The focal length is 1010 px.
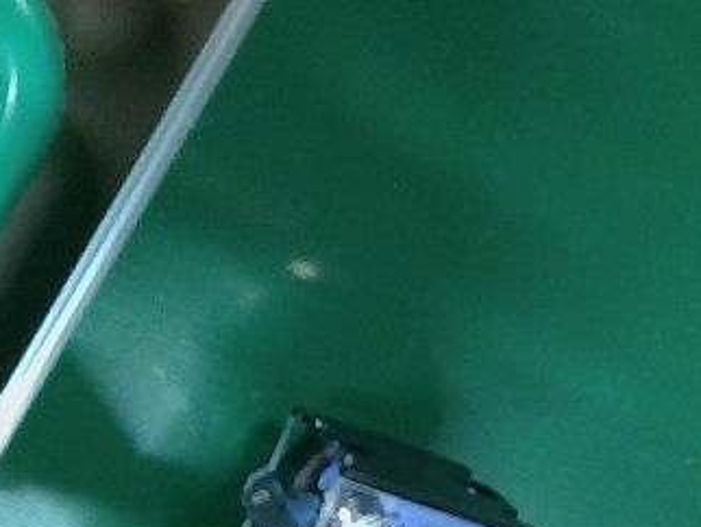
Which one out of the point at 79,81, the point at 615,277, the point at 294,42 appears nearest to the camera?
the point at 294,42

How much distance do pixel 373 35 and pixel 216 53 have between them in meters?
0.024

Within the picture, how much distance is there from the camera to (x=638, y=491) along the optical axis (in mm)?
184

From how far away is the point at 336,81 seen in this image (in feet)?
0.506

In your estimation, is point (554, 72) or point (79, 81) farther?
point (79, 81)

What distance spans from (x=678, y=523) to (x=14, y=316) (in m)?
0.141

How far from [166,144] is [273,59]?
0.067ft

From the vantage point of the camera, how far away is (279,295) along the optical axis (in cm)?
16.0

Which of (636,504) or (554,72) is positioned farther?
(636,504)

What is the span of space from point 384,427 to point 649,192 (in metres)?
0.059

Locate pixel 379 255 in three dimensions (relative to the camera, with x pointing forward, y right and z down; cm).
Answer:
(16.2, 0.5, -0.1)

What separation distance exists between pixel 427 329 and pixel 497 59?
0.044 meters

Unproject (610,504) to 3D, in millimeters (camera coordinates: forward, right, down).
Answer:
(183, 47, 43)

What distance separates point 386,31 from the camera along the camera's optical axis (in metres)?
0.154

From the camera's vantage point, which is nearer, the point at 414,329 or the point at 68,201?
the point at 414,329

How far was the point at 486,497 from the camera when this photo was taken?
0.513 feet

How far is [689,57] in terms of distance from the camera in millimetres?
167

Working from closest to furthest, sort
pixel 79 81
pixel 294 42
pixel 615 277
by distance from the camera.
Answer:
pixel 294 42, pixel 615 277, pixel 79 81

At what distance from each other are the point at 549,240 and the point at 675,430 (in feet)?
0.145

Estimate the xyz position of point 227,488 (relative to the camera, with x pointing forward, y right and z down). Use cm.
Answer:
(16.6, -2.1, 3.8)

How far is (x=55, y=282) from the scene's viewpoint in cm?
21.4

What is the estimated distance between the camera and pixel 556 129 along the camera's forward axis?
0.164m

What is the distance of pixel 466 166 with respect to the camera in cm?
16.2
